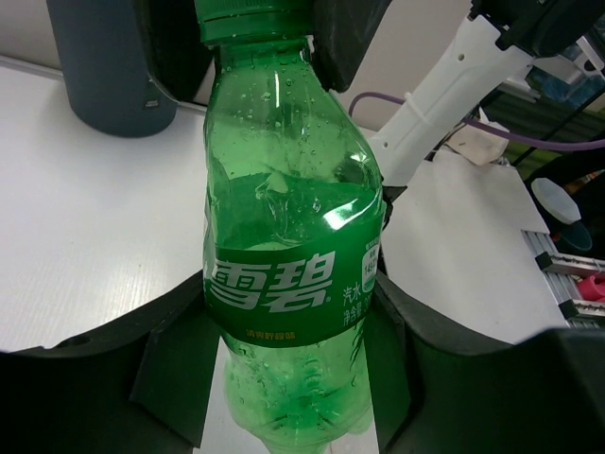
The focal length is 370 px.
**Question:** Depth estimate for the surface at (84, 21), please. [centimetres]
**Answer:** It's 42.4 centimetres away.

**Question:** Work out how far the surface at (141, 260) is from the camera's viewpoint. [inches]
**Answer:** Around 18.3 inches.

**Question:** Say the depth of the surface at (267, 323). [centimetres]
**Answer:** About 10.1 centimetres.

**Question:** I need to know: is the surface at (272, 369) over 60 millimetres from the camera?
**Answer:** Yes.

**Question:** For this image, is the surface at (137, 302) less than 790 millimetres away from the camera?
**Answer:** Yes.

